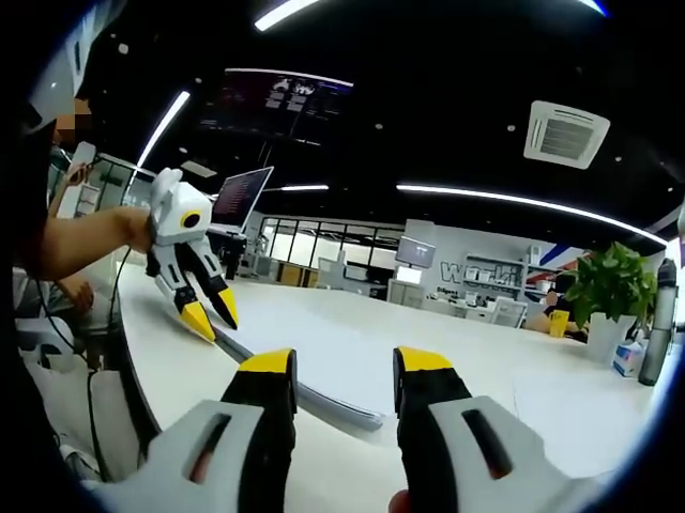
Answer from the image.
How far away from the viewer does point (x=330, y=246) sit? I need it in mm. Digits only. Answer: 5577
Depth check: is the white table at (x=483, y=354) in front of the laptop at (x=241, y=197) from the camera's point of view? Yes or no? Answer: Yes.
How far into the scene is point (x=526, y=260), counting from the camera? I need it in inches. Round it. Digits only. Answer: 153
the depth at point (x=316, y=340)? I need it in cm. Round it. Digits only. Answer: 31
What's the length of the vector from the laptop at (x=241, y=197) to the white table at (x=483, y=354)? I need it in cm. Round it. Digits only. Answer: 83
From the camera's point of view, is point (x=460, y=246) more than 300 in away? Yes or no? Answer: No.
